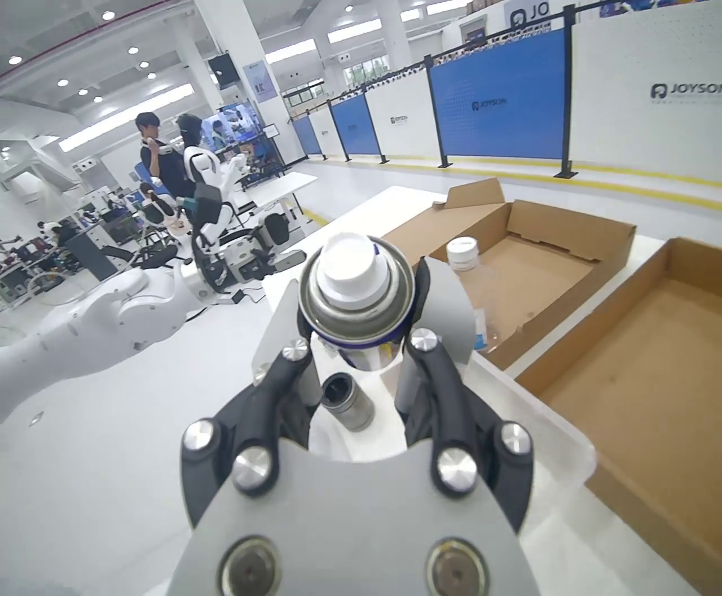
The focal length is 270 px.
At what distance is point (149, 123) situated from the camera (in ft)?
7.524

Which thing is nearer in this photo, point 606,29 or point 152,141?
point 606,29

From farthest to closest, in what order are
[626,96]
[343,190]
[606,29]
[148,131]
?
1. [343,190]
2. [148,131]
3. [626,96]
4. [606,29]

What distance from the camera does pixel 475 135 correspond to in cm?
281.1

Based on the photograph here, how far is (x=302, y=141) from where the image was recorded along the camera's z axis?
690.1 cm

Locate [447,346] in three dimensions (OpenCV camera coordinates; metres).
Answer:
(0.030, 0.020, 0.092)

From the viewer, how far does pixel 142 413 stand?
166.1 centimetres

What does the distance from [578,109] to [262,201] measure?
8.643 ft

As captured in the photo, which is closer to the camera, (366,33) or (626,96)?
(626,96)

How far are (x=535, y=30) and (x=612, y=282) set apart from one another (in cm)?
255.6

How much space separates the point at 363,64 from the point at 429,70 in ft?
11.356

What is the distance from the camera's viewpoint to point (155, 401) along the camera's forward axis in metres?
1.706

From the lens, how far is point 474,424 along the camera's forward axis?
67 millimetres

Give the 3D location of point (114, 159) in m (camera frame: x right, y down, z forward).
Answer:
(-5.316, -2.756, 5.454)

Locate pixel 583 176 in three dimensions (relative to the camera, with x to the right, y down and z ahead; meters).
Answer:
(1.762, -0.874, 2.058)

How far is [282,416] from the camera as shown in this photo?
0.075 m

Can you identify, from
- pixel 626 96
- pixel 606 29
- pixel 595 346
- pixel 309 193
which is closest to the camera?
pixel 595 346

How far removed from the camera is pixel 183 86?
5793 mm

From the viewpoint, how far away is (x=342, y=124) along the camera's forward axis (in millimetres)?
4987

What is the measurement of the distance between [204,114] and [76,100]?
8.303 feet

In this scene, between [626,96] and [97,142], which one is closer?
[626,96]

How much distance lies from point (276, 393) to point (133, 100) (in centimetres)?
837.4

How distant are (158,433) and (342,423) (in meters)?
1.734
